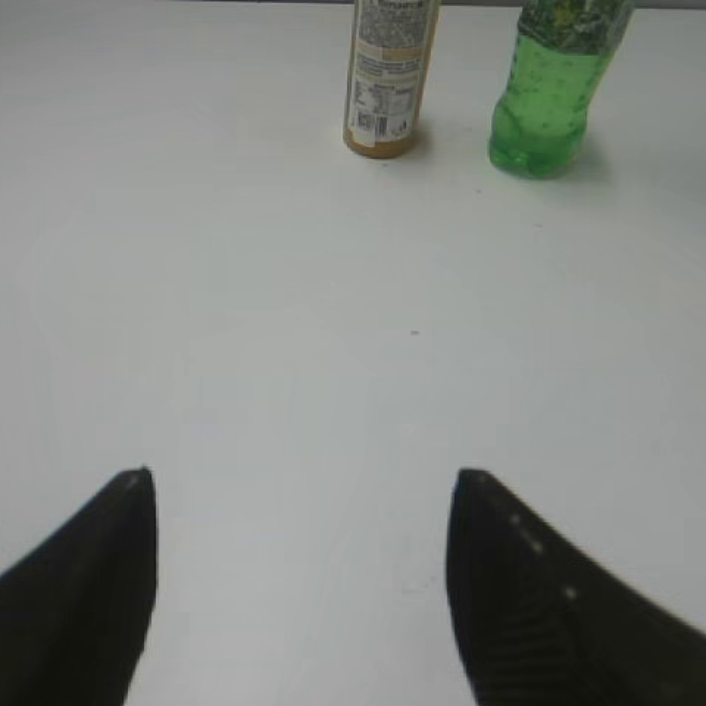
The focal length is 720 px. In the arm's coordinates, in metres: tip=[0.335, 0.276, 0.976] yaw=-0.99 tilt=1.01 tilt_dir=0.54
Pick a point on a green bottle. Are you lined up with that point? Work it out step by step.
Green bottle: pixel (549, 88)
Where the gripper would land if lowered vertically: below the image
Gap right in the image ~ 0.166 m
Gap up in the image ~ 0.347 m
Image right, in the arm's axes = (cos(yaw), sin(yaw)) = (cos(-0.99), sin(-0.99)) = (0.549, -0.836)
Image up, in the arm's axes = (-sin(yaw), cos(yaw)) = (0.836, 0.549)
Move = gap right * image right + gap up * image up = 0.166 * (0.549, -0.836) + 0.347 * (0.836, 0.549) = (0.381, 0.052) m
Goal = tip + move = (0.335, 0.276) + (0.381, 0.052) = (0.716, 0.328) m
Distance to move = sqrt(0.381**2 + 0.052**2) = 0.385 m
Lined up (within 0.02 m)? 0.385 >= 0.02, so no
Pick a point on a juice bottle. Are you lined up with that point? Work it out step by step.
Juice bottle: pixel (387, 88)
Where the gripper would land if lowered vertically: below the image
Gap right in the image ~ 0.069 m
Gap up in the image ~ 0.365 m
Image right, in the arm's axes = (cos(yaw), sin(yaw)) = (cos(-0.99), sin(-0.99)) = (0.549, -0.836)
Image up, in the arm's axes = (-sin(yaw), cos(yaw)) = (0.836, 0.549)
Move = gap right * image right + gap up * image up = 0.069 * (0.549, -0.836) + 0.365 * (0.836, 0.549) = (0.343, 0.143) m
Goal = tip + move = (0.335, 0.276) + (0.343, 0.143) = (0.678, 0.419) m
Distance to move = sqrt(0.343**2 + 0.143**2) = 0.372 m
Lined up (within 0.02 m)? 0.372 >= 0.02, so no
